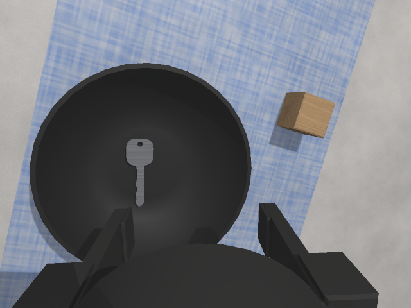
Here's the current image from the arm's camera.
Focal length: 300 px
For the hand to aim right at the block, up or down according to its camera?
up
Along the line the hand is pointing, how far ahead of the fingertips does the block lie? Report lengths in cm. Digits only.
8
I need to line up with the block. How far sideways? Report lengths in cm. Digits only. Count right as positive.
9
